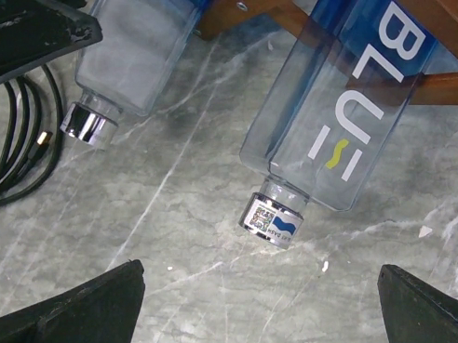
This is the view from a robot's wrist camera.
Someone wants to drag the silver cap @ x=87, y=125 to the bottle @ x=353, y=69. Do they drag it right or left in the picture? right
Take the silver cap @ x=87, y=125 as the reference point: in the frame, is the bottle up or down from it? up
